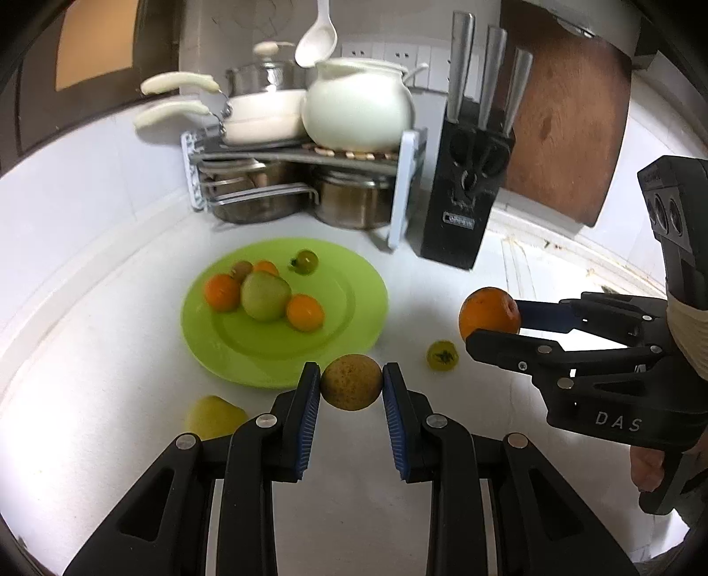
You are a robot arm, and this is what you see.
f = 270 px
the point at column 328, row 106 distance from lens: 10 inches
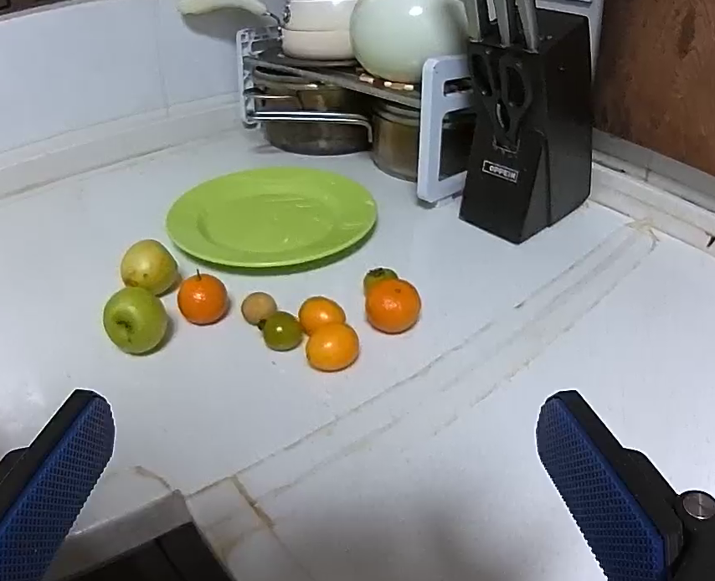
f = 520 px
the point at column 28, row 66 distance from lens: 22 inches
